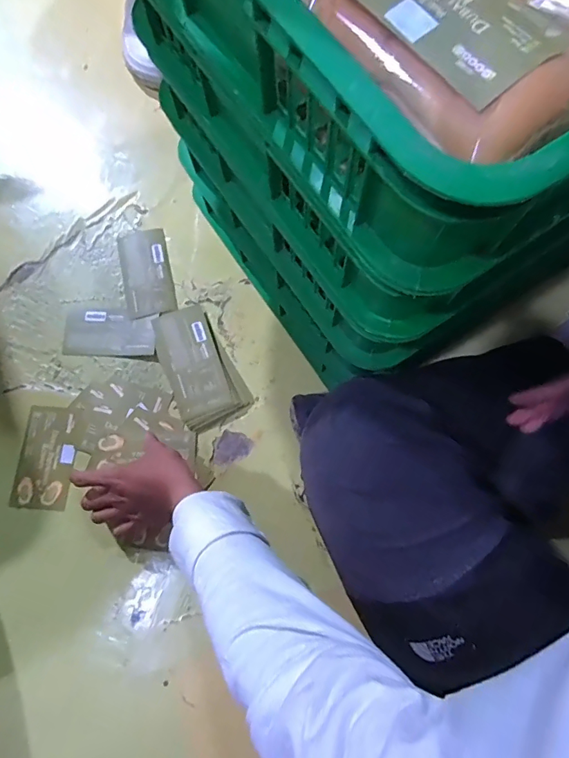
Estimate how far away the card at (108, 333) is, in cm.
62.7
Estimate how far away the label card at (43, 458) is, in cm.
58.2
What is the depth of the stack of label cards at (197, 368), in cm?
60.0
